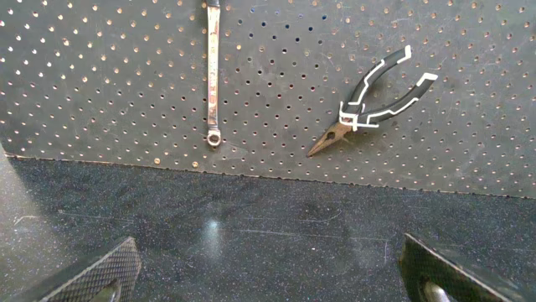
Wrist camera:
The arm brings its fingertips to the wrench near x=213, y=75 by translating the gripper 7.3cm to the left, 1.2cm up and 24.5cm forward.
